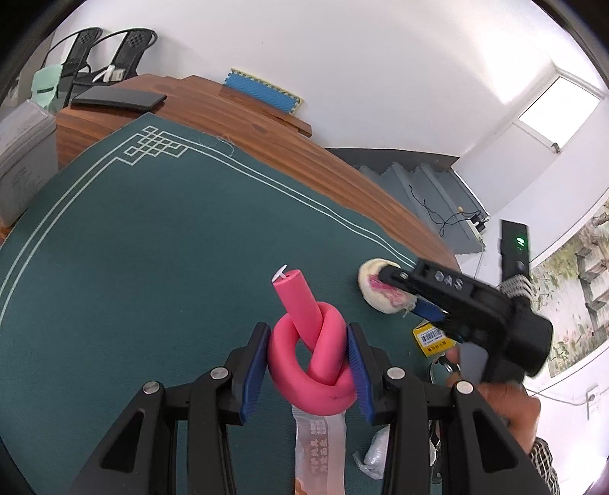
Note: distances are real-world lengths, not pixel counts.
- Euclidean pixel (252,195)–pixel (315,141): 1.69 m
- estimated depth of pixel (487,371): 0.12 m
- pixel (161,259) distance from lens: 0.14 m
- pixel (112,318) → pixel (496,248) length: 1.75 m
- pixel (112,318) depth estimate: 0.10 m
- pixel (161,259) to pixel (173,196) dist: 0.07 m
